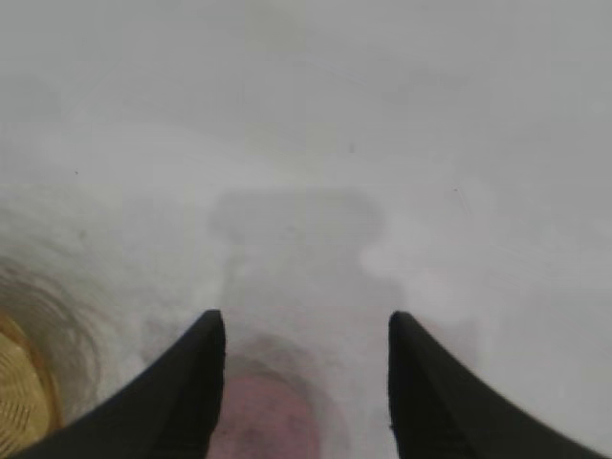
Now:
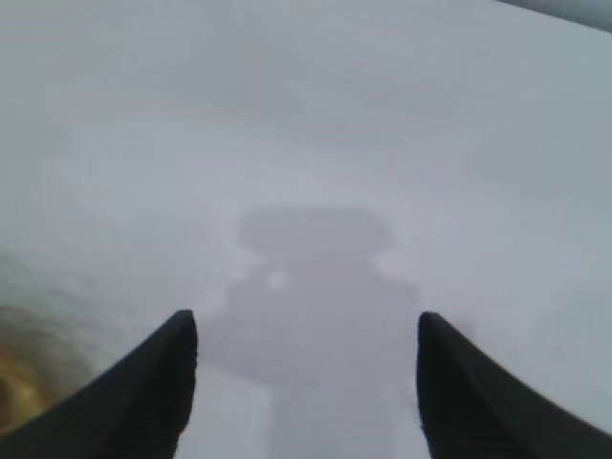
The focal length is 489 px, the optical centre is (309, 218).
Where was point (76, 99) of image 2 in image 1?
out of view
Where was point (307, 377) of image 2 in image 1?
[281, 349]
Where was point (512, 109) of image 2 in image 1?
[521, 54]
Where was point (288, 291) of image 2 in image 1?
[262, 252]
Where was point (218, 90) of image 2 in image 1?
[187, 19]
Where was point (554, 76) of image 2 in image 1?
out of view
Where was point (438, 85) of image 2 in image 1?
[440, 24]
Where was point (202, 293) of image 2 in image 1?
[163, 252]
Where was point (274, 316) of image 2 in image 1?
[246, 279]
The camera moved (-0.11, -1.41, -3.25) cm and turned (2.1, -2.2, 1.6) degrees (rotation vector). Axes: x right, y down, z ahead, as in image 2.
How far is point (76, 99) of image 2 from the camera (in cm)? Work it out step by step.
Match in image 1: out of view, so can't triangulate
Depth by eye ≈ 29.1 cm
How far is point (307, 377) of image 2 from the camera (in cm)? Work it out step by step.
Match in image 1: (281, 349)
Lens distortion: small
With the camera's turn undone = (281, 349) rotated by (-2.1, 2.2, -1.6) degrees = (304, 369)
Disparity in y = 369 - 377 = -8 px, too small to triangulate
Depth by eye ≈ 25.8 cm
